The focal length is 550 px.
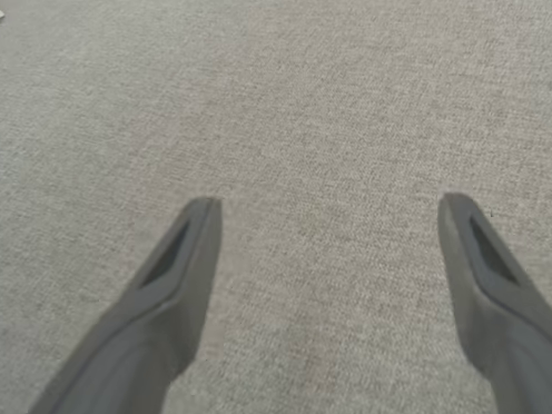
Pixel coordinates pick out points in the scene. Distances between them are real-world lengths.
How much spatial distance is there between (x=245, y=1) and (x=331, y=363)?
0.206 m

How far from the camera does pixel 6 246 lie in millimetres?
213

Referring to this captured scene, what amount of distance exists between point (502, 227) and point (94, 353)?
0.374 feet

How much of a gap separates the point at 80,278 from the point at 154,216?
31mm

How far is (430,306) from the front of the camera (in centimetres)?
14.1

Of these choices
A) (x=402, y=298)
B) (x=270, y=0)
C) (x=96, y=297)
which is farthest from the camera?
(x=270, y=0)

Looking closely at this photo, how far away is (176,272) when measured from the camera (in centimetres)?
9.1

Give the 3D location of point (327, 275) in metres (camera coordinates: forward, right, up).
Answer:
(0.158, 0.015, -0.020)

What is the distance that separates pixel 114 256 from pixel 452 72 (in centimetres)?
13.7

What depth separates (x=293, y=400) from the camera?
0.461 feet

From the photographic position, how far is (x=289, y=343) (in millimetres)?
150

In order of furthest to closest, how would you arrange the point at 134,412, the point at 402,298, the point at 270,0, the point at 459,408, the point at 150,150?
the point at 270,0
the point at 150,150
the point at 402,298
the point at 459,408
the point at 134,412

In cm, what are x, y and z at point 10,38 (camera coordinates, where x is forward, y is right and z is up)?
(33.8, -15.5, 10.0)

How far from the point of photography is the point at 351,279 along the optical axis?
15.4cm

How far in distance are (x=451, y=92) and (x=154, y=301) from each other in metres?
0.142

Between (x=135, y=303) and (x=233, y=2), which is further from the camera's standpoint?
(x=233, y=2)

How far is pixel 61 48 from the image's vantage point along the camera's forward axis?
0.305 m

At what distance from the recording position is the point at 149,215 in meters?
0.198

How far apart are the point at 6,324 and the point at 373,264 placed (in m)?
0.123

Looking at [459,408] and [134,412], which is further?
[459,408]

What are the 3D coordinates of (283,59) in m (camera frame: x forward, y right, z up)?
(0.234, 0.003, 0.064)

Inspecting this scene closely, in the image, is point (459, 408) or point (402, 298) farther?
point (402, 298)

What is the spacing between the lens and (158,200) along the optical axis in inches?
7.90
